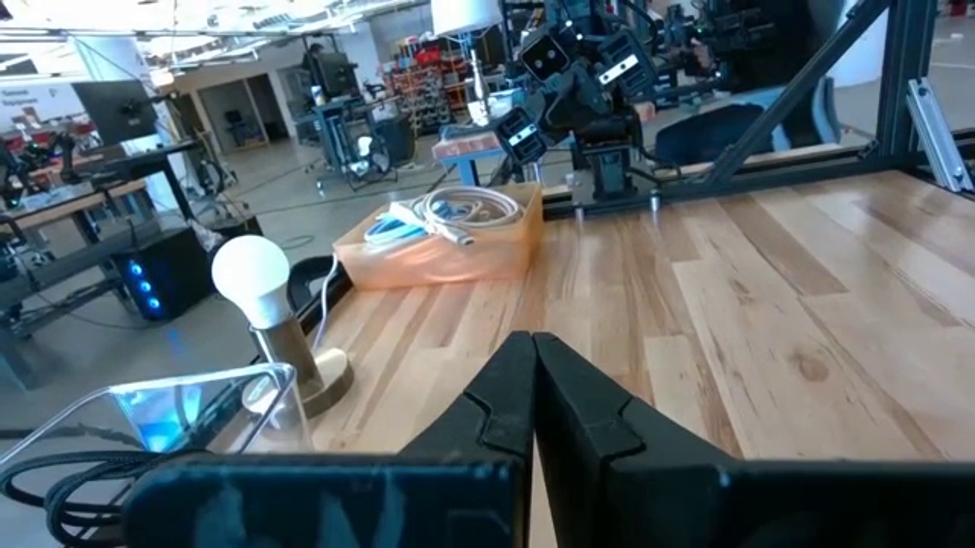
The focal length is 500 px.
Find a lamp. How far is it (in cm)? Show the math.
Pixel: (252, 267)
Endpoints: (230, 240), (338, 398)
Size in the image = sqrt((338 - 230)^2 + (398 - 240)^2) = 191 px
Actual size ≈ 16.3 cm
Depth = focal length * actual size / size in the image = 500 * 16.3 / 191 = 42.7 cm
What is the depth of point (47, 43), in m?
3.83
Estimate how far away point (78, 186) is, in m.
3.06
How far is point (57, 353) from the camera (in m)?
2.95
